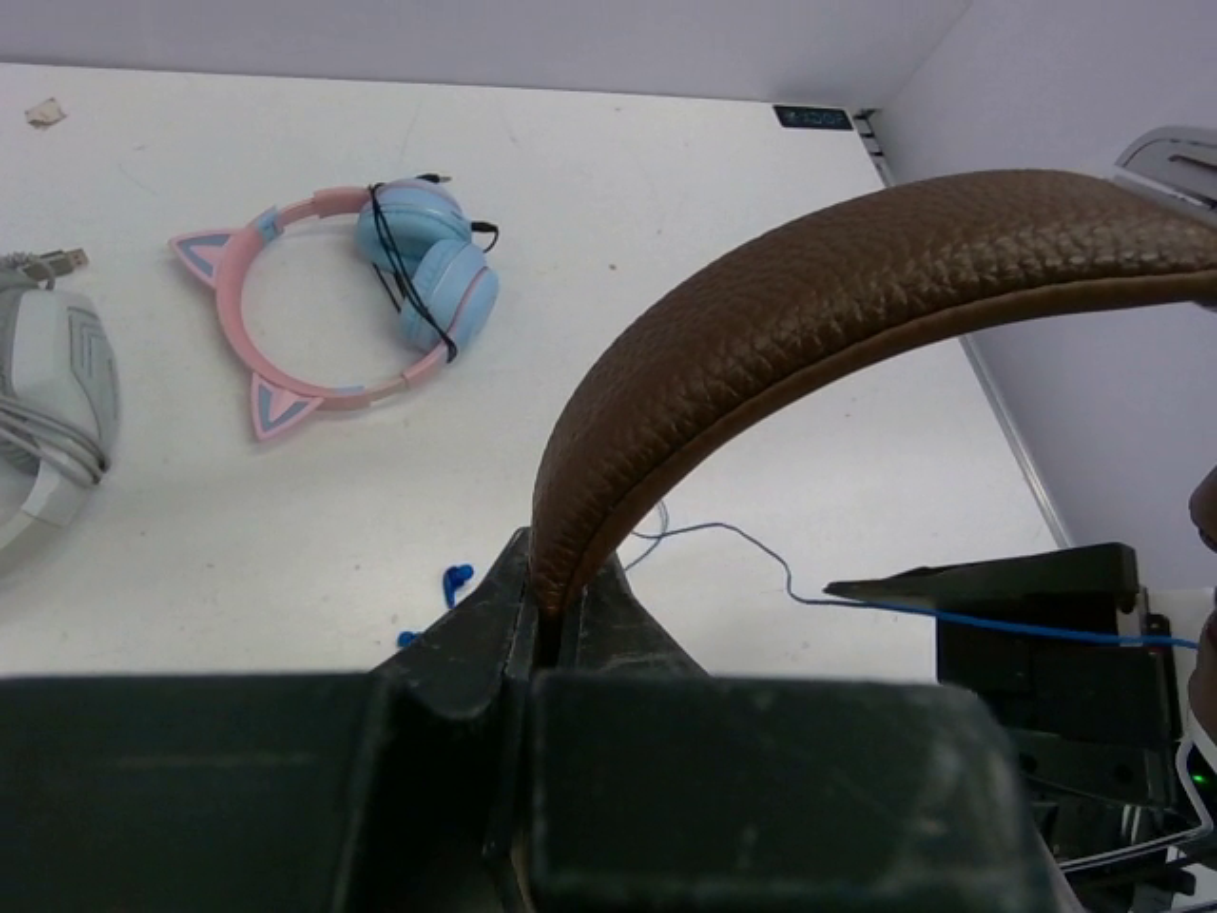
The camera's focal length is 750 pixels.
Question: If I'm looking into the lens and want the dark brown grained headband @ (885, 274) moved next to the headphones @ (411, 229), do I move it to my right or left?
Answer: right

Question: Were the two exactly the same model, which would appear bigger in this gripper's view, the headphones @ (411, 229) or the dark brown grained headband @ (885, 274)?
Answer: the dark brown grained headband

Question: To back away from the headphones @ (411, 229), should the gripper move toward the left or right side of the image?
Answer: right

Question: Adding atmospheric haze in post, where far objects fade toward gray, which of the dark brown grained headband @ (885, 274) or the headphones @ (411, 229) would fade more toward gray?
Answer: the headphones

